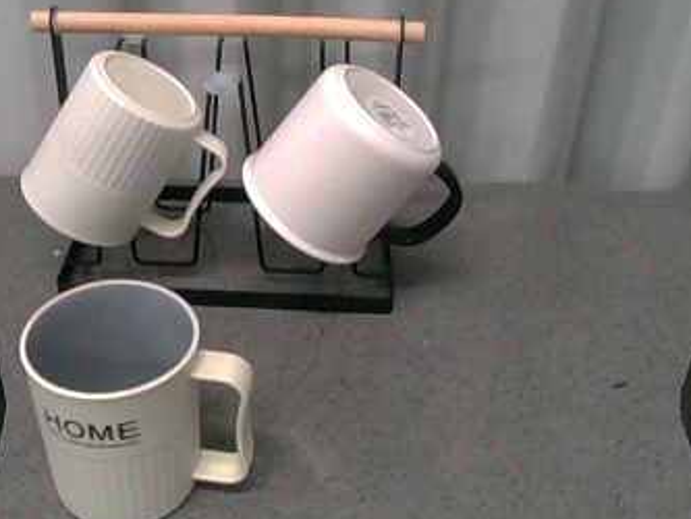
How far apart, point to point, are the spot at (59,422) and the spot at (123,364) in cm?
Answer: about 8.3 centimeters
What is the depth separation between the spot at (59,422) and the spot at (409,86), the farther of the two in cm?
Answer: about 19.5 centimeters
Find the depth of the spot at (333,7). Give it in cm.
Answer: about 64.3 centimeters
